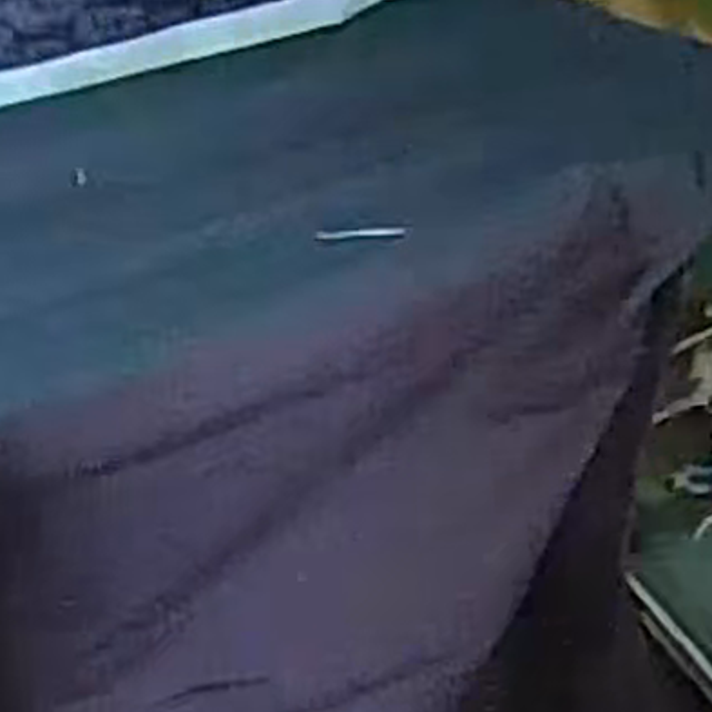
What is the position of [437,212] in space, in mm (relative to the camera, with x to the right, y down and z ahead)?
(55, -96, 955)

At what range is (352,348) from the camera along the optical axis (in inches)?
38.65

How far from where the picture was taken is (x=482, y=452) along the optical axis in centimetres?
104.7

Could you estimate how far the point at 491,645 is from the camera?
114.8 cm

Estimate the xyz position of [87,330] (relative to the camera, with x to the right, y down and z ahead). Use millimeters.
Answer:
(-176, -17, 952)

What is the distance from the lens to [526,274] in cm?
98.5

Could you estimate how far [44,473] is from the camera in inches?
37.59

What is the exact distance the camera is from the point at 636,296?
1.015 m

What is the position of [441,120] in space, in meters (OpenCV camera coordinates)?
(0.070, -0.192, 1.157)

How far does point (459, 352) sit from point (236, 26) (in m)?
0.573

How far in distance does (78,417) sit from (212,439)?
0.091 meters

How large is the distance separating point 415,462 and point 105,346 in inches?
9.44

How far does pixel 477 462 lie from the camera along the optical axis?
1.052m

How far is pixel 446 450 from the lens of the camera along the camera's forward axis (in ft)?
3.414

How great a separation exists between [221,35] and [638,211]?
59.1 cm

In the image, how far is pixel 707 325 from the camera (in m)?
1.223
